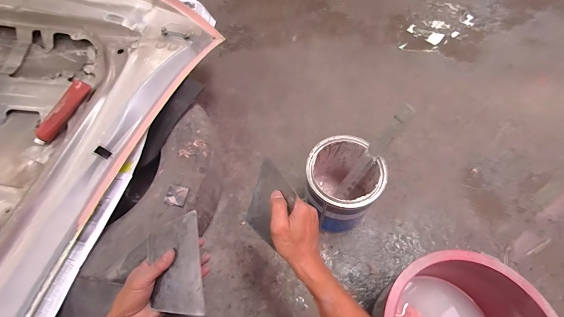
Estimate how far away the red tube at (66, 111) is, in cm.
64.6
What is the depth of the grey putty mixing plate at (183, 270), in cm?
41.6
